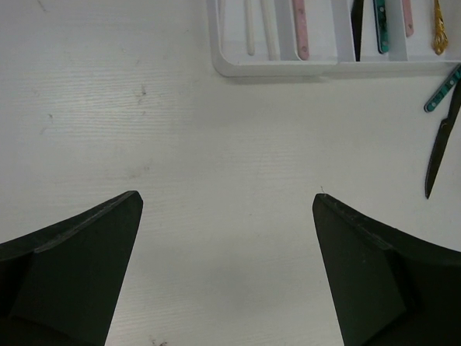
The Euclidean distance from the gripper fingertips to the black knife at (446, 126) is 41.9 cm.
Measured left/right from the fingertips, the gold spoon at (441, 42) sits 29.0 cm to the right.
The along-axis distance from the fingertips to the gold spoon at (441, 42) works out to 32.2 cm.
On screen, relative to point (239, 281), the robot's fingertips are higher.
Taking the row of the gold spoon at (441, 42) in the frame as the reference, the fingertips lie below it.
